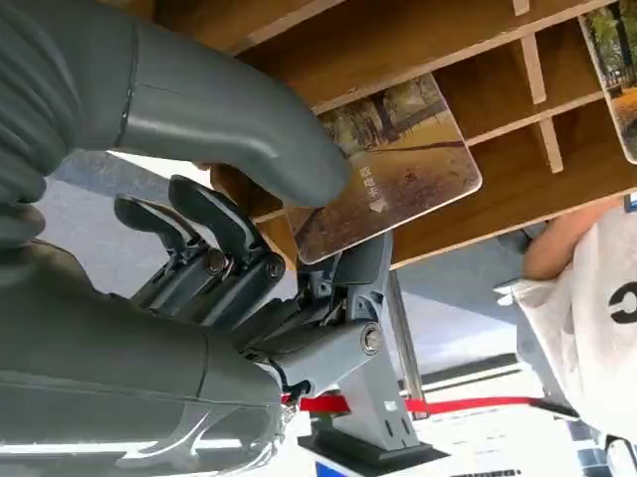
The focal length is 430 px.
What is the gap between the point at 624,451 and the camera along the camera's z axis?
149.7 centimetres

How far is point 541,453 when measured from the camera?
6306mm

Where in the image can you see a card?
[397, 158]

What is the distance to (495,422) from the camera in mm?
6750

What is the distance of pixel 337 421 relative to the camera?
1306mm
